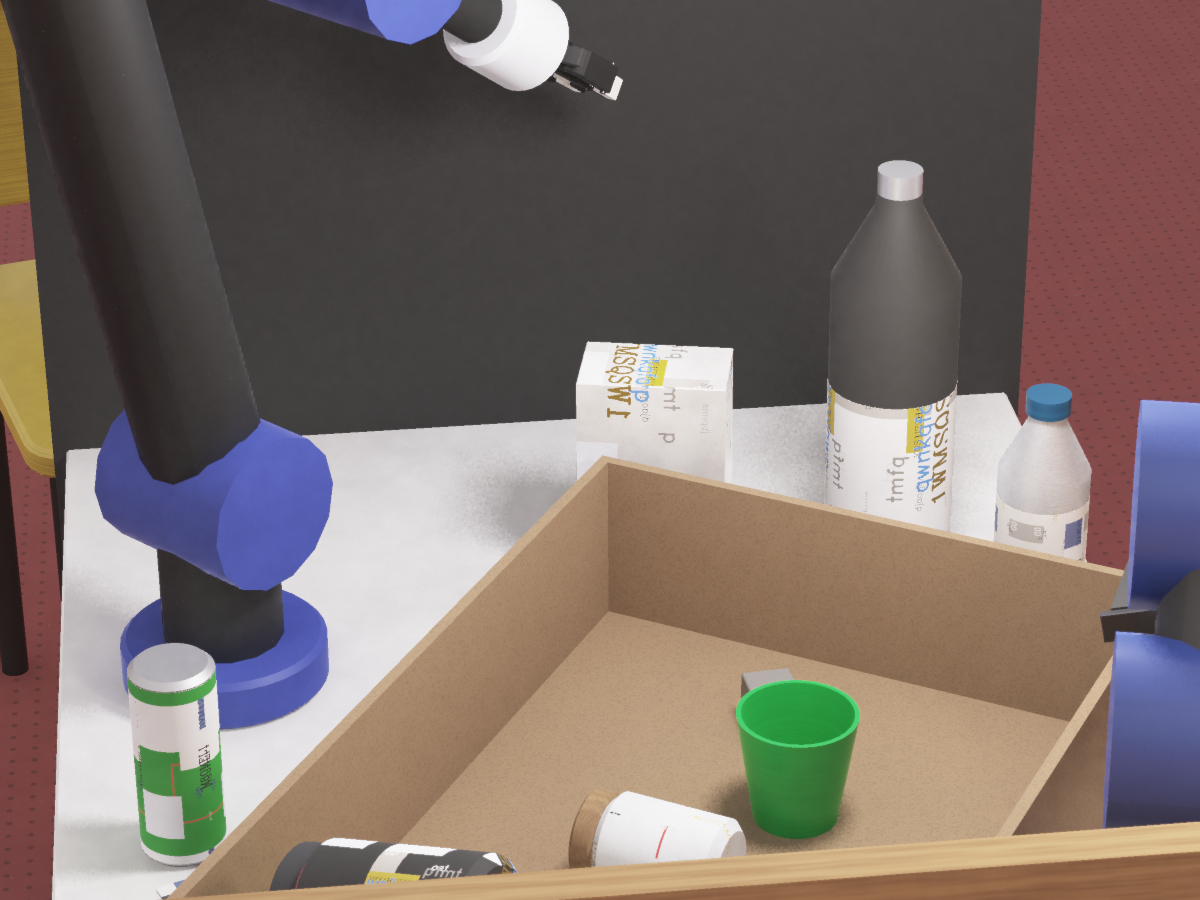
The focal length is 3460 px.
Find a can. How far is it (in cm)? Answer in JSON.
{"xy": [177, 753], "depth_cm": 208.4}
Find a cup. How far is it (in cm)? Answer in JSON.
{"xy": [796, 754], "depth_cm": 210.4}
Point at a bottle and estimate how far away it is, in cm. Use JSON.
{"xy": [894, 361], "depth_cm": 230.4}
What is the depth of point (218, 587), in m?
2.24
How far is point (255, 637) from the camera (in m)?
2.27
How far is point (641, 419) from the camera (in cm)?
233.8
